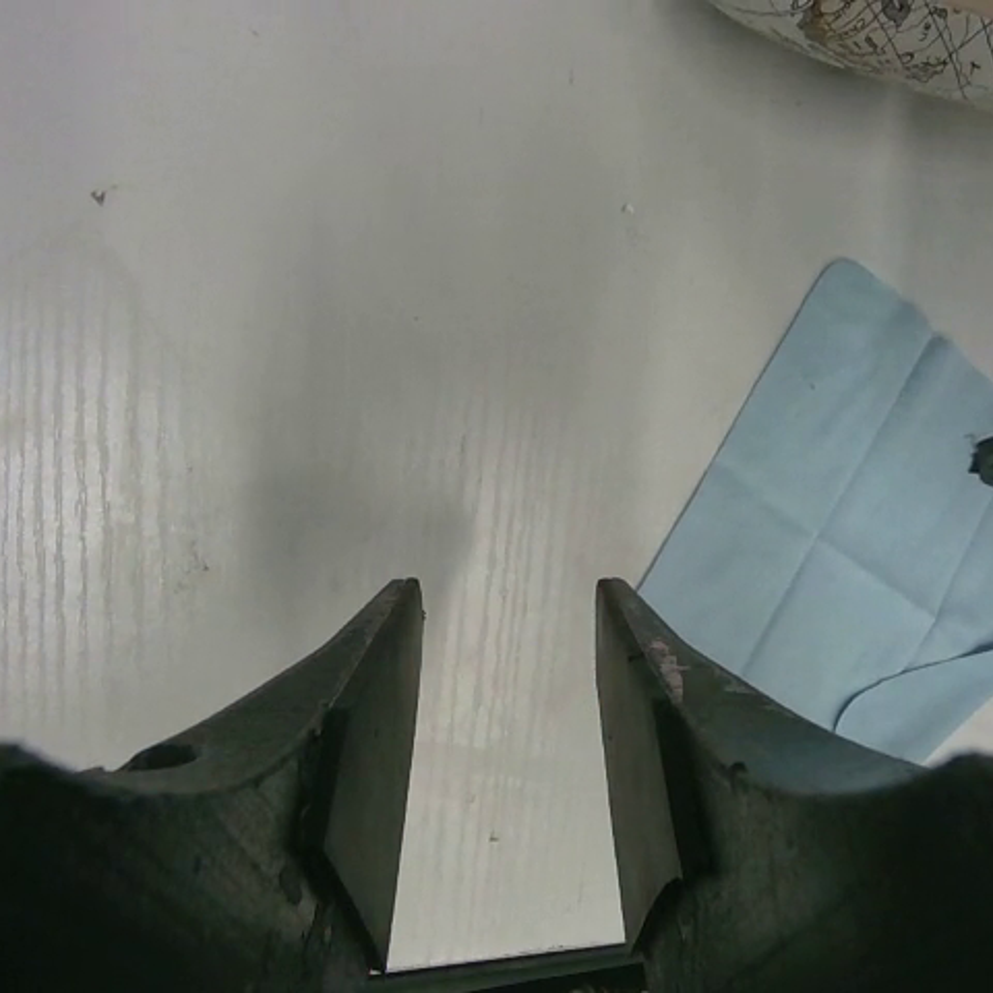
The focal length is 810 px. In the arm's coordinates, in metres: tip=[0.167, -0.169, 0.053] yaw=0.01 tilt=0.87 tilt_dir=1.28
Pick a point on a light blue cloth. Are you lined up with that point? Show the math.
Light blue cloth: pixel (838, 563)
Spot straight below the gripper: (447, 566)
Offset right in the picture ≈ 0.112 m
Offset up in the picture ≈ -0.006 m
Picture right, in the arm's axes = (cos(yaw), sin(yaw)) = (cos(0.01), sin(0.01)) = (1.000, 0.010)
Picture up, in the arm's axes = (-sin(yaw), cos(yaw)) = (-0.010, 1.000)
Move = offset right × picture right + offset up × picture up = 0.112 × (1.000, 0.010) + (-0.006) × (-0.010, 1.000) = (0.112, -0.005) m
Goal = tip + move = (0.167, -0.169) + (0.112, -0.005) = (0.279, -0.174) m
Distance to move = √(0.112² + (-0.005)²) = 0.112 m
Lined up (within 0.02 m)? 0.112 ≥ 0.02, so no
